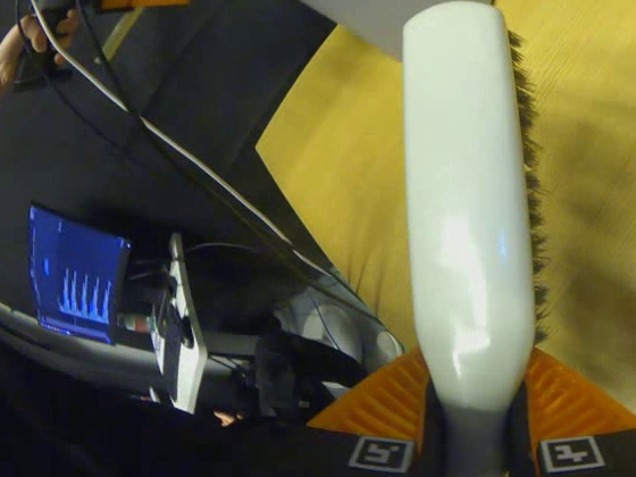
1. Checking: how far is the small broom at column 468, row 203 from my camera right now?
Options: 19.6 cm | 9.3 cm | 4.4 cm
9.3 cm
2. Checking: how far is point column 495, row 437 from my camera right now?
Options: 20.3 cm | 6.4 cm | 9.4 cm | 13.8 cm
9.4 cm
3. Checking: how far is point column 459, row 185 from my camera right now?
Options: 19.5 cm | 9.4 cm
9.4 cm
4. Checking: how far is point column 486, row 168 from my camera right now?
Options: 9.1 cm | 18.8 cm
9.1 cm
